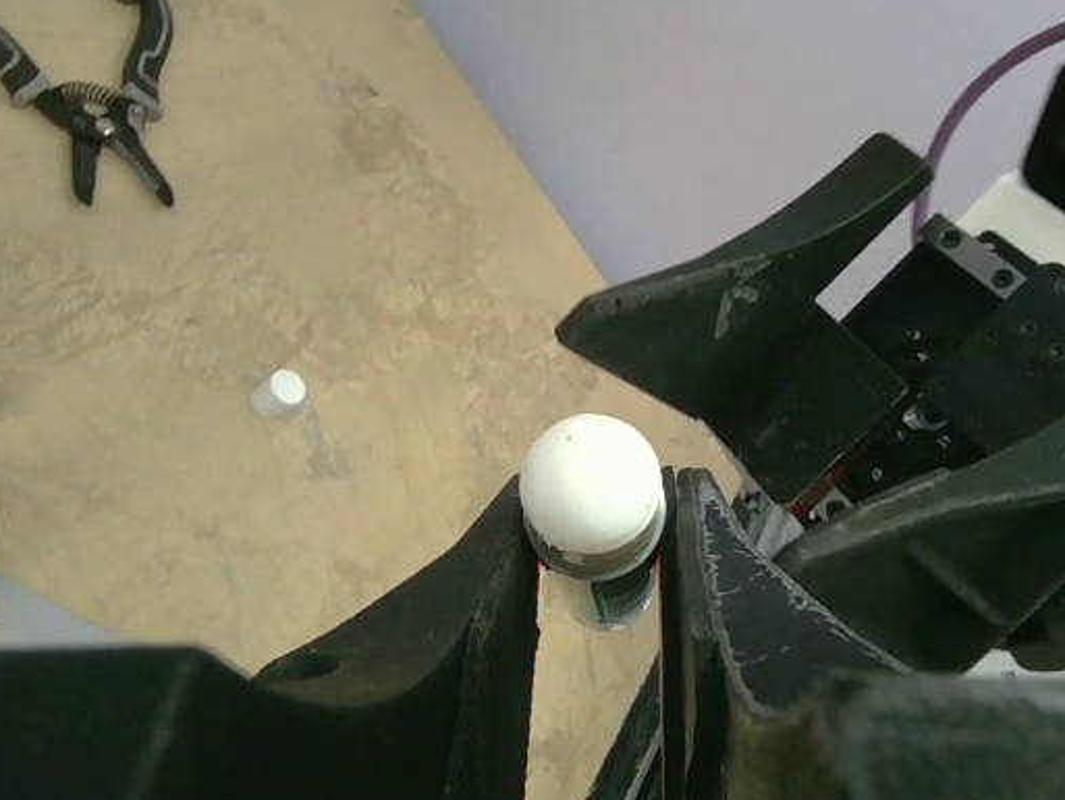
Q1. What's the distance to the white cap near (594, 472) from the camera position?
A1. 10.9 cm

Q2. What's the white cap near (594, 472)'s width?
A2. 1.8 cm

